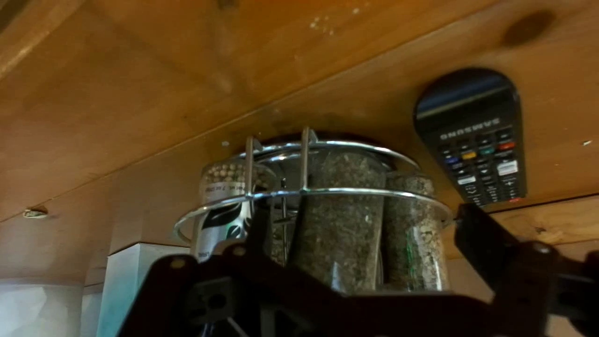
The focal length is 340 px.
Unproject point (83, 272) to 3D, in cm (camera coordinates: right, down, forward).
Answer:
(-35.7, 16.7, 56.2)

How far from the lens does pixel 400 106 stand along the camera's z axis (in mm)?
170

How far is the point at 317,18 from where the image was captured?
0.382ft

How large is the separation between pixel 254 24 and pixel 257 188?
85 mm

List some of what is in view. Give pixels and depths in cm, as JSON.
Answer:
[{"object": "rack", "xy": [356, 190], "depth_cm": 16.1}, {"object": "jars", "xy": [346, 233], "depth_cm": 16.1}]

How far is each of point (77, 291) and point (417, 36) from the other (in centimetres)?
76.4

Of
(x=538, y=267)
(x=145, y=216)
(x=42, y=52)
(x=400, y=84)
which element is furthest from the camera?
(x=145, y=216)

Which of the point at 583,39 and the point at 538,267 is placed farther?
the point at 583,39

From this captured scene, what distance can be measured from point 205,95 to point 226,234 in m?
0.068

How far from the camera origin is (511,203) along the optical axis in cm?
34.3

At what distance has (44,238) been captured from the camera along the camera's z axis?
0.362m

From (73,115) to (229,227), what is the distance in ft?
0.292

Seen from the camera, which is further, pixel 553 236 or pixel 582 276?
pixel 553 236

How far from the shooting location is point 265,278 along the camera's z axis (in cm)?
9.3

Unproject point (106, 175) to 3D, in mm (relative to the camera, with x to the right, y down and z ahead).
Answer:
(-128, 3, 225)

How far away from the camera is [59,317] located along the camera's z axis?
614 millimetres

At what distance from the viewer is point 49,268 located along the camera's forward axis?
1.704 feet

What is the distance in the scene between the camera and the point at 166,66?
0.439 feet
